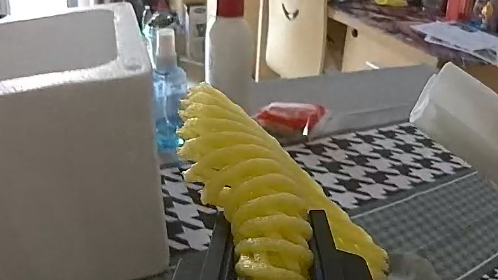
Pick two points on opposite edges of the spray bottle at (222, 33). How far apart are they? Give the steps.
True size ≈ 4.3 cm
Edge pixels: (206, 33), (251, 34)
Size in pixels = sqrt((251 - 206)^2 + (34 - 33)^2) = 45 px
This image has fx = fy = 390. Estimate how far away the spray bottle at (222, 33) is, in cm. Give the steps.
Distance = focal length * true size / size in pixels = 390 * 4.3 / 45 = 37.3 cm
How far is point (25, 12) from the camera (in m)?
3.16
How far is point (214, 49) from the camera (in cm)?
36.2
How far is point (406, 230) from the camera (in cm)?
33.1
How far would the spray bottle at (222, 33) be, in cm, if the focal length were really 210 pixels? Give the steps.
Distance = focal length * true size / size in pixels = 210 * 4.3 / 45 = 20.1 cm
